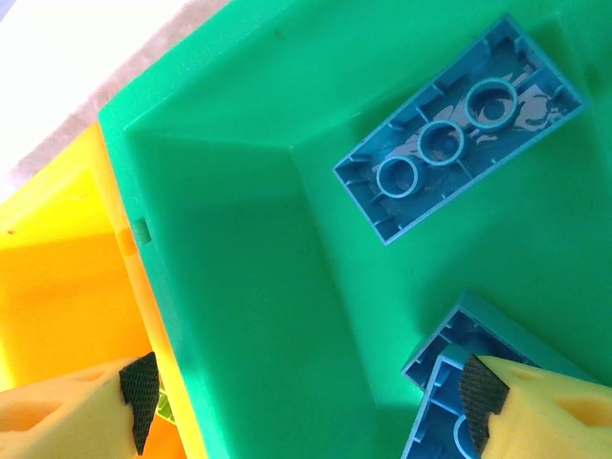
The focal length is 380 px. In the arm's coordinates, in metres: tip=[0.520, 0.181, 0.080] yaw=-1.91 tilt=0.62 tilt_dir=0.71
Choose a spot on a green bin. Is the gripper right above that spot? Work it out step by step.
Green bin: at (296, 317)
Spot straight below the gripper: (394, 302)
Offset right in the picture: about -0.027 m
Offset up in the picture: about -0.002 m
Picture right, in the arm's axes = (cos(yaw), sin(yaw)) = (cos(-1.91), sin(-1.91)) = (-0.333, -0.943)
Picture up, in the arm's axes = (-sin(yaw), cos(yaw)) = (0.943, -0.333)
Move = offset right * picture right + offset up * picture up = -0.027 * (-0.333, -0.943) + (-0.002) * (0.943, -0.333) = (0.007, 0.026) m
Goal = tip + move = (0.520, 0.181) + (0.007, 0.026) = (0.527, 0.207) m
Distance to move = sqrt(0.007^2 + 0.026^2) = 0.027 m
Lined up (within 0.02 m)? 0.027 >= 0.02, so no
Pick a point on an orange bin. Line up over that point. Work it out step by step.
Orange bin: at (79, 308)
Spot straight below the gripper: (394, 302)
Offset right in the picture: about -0.153 m
Offset up in the picture: about -0.019 m
Picture right, in the arm's axes = (cos(yaw), sin(yaw)) = (cos(-1.91), sin(-1.91)) = (-0.333, -0.943)
Picture up, in the arm's axes = (-sin(yaw), cos(yaw)) = (0.943, -0.333)
Move = offset right * picture right + offset up * picture up = -0.153 * (-0.333, -0.943) + (-0.019) * (0.943, -0.333) = (0.033, 0.151) m
Goal = tip + move = (0.520, 0.181) + (0.033, 0.151) = (0.553, 0.332) m
Distance to move = sqrt(0.033^2 + 0.151^2) = 0.155 m
Already lined up (within 0.02 m)? 0.155 >= 0.02, so no
